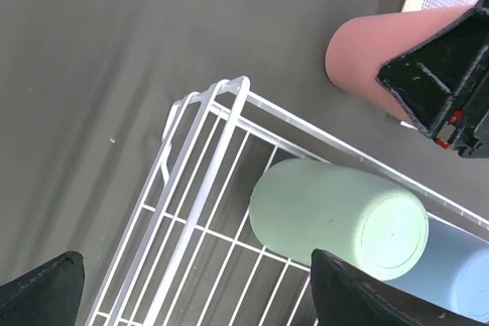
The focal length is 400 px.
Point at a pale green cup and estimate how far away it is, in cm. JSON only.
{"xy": [310, 204], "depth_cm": 24.0}
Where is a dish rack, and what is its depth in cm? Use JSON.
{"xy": [202, 319], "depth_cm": 35.4}
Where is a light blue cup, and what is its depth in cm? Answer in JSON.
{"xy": [462, 274], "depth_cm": 23.8}
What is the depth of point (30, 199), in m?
0.298
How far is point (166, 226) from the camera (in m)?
0.334
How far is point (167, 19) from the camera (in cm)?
30.7
